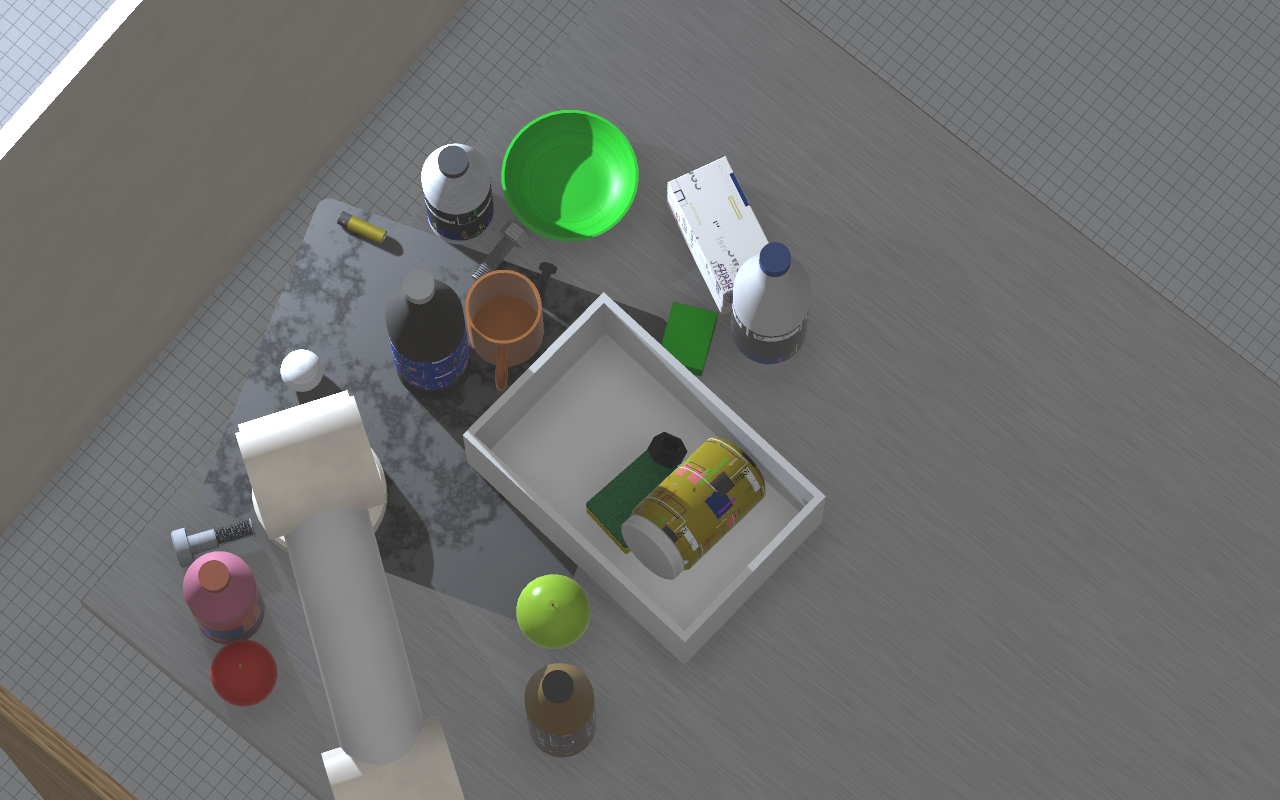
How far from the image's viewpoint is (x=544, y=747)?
4.548 meters

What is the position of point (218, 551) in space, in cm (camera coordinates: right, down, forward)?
(-41.1, 14.8, 450.8)

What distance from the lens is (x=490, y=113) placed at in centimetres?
563.9

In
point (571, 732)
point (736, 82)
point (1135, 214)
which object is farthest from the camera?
point (1135, 214)

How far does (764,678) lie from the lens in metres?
4.598

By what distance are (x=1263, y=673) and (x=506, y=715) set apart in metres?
0.753

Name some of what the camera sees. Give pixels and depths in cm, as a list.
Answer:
- bolt (503,248): 468.5 cm

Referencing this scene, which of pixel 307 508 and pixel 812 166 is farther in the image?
pixel 812 166

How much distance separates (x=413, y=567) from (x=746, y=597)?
33.5 centimetres

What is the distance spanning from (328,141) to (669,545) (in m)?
1.220

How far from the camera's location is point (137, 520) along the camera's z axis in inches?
217.27

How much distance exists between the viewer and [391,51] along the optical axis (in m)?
5.535

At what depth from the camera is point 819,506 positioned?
4.536 m

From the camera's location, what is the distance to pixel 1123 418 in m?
4.660

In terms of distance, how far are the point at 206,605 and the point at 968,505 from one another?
771 millimetres

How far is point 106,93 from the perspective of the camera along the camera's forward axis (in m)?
4.719

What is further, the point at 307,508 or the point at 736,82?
the point at 736,82

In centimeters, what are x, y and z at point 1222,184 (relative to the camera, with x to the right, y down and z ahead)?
(70.7, -26.1, 561.3)
